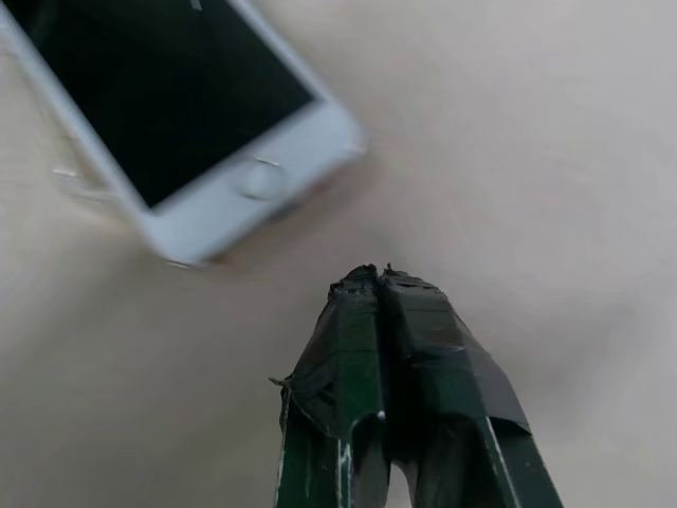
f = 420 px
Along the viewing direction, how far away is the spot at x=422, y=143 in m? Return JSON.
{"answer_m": 0.113}

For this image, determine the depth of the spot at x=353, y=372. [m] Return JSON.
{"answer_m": 0.060}

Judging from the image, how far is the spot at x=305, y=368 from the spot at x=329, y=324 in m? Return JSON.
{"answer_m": 0.009}

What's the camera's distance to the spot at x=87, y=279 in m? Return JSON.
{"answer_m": 0.104}

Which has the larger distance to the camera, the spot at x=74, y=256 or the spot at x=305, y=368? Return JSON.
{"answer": "spot at x=74, y=256"}

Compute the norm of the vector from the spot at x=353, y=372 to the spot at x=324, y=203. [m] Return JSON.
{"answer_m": 0.057}

